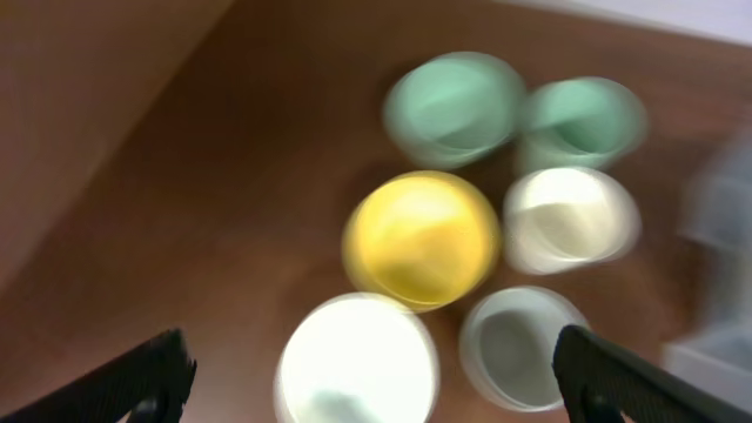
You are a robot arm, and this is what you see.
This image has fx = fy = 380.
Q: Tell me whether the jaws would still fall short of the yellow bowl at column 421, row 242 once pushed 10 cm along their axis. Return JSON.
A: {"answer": true}
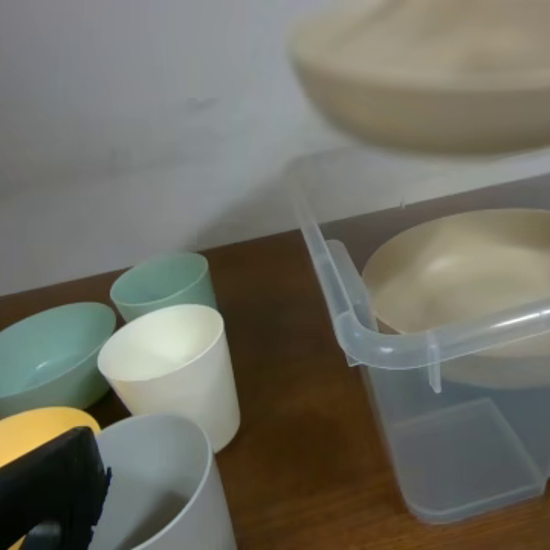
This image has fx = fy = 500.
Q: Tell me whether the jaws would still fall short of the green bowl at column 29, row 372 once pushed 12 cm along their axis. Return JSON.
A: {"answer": true}
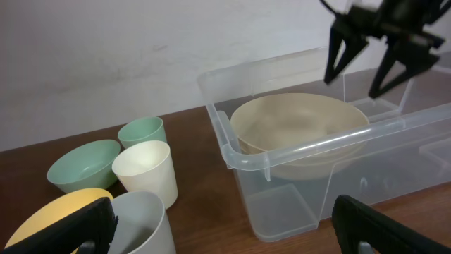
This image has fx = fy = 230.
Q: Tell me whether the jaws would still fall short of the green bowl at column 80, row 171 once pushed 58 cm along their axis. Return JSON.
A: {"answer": false}
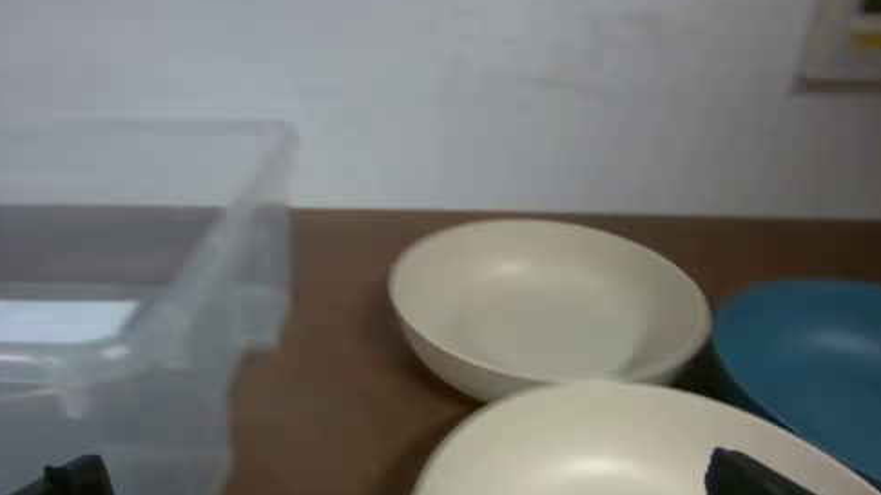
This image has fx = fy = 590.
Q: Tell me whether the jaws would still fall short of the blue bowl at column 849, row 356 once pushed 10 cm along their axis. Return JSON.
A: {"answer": true}
